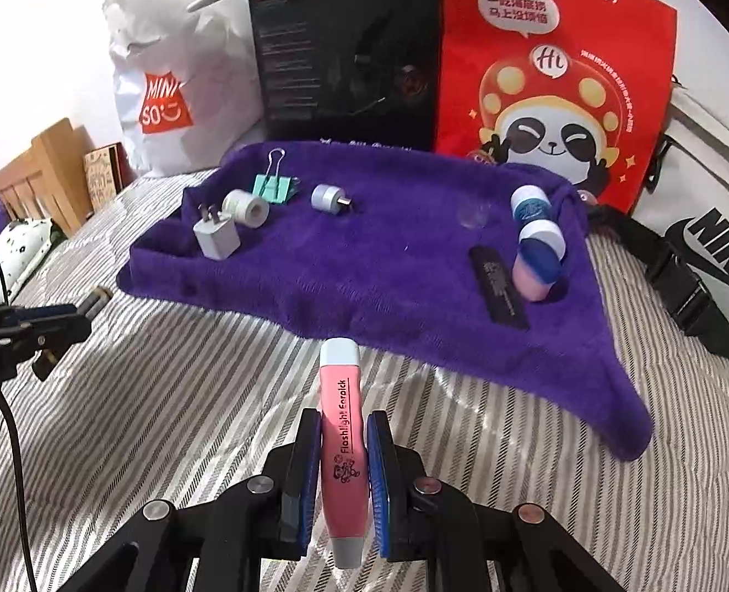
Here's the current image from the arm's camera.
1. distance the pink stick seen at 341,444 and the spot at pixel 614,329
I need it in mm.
approx. 220 mm
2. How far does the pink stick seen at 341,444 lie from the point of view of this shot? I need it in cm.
approx. 10.7 cm
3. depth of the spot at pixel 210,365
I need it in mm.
approx. 190 mm
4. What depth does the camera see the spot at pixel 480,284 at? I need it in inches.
approx. 8.7 in
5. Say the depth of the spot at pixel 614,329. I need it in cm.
approx. 20.4 cm
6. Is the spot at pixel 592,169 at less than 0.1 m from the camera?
no
